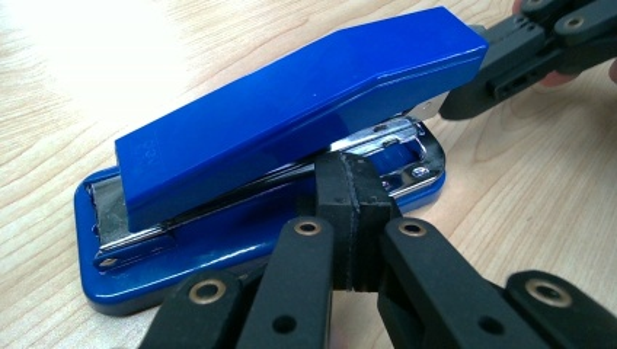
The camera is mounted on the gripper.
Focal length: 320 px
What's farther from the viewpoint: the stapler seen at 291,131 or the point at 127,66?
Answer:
The point at 127,66 is the more distant one.
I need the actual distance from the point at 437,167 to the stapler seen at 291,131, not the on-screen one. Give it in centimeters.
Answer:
Just about 6.6 cm.
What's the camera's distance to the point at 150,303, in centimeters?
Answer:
Depth: 9.5 cm.
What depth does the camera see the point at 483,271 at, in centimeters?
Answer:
Estimated at 11.5 cm.
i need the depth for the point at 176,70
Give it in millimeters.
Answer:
It's roughly 158 mm from the lens.
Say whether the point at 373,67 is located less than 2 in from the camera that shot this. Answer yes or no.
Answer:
No.
